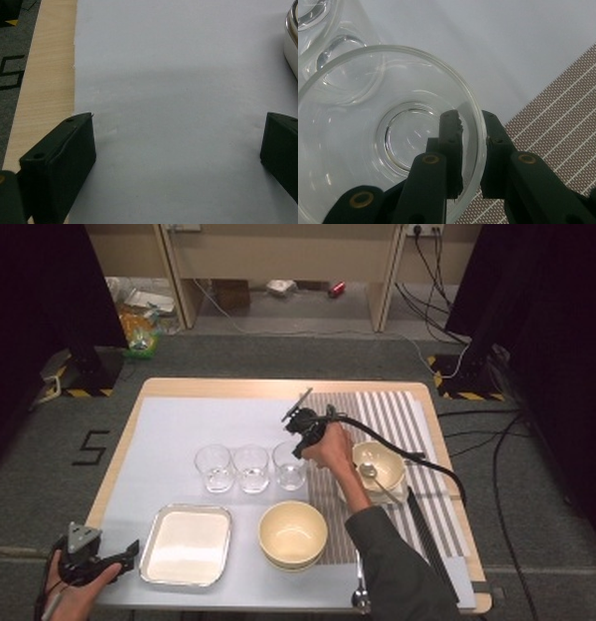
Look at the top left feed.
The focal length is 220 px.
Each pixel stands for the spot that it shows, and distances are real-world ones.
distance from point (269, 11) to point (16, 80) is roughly 97 centimetres
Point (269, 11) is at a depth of 15 centimetres.
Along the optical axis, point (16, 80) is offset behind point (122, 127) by 78 centimetres.
